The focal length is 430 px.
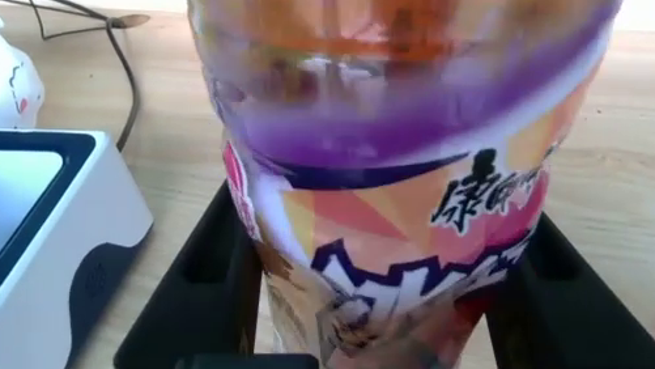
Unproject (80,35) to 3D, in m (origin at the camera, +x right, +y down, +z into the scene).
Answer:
(-0.287, -0.173, 0.494)

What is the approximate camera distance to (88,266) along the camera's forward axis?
0.189 metres

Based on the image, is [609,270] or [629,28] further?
[629,28]

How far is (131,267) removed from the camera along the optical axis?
235mm

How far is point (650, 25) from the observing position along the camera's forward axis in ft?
1.315

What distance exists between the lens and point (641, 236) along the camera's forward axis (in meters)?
0.228

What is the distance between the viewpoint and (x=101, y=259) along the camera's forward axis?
19.7 cm

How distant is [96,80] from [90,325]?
295 millimetres

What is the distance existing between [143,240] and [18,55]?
20.7 centimetres

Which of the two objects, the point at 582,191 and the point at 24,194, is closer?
the point at 24,194

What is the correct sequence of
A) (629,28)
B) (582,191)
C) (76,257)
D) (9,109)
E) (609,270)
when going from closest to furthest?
(76,257)
(609,270)
(582,191)
(9,109)
(629,28)

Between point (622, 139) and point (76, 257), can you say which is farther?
point (622, 139)

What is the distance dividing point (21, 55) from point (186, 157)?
15.9 centimetres

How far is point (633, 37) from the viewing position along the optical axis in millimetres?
392

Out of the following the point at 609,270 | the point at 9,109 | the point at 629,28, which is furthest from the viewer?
the point at 629,28

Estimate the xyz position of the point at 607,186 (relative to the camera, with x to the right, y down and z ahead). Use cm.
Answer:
(17.0, 0.1, 25.6)

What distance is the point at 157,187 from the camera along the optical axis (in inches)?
11.19

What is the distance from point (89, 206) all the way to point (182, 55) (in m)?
0.287

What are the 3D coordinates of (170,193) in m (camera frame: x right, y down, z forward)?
(-0.101, 0.005, 0.278)

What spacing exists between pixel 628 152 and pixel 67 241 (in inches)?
12.77

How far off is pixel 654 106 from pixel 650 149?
57mm

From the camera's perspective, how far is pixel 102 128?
0.345 metres

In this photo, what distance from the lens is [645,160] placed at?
0.889 ft
